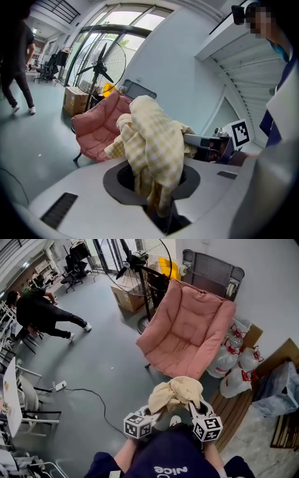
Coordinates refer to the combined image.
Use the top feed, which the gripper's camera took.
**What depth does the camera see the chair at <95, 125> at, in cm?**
64.8 cm.

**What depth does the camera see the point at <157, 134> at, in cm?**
8.1 cm.

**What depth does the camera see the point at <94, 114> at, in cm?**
63.0 cm.

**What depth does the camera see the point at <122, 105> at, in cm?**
93.8 cm.

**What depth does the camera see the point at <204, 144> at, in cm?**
13.7 cm.

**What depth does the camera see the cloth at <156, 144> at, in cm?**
7.4 cm.

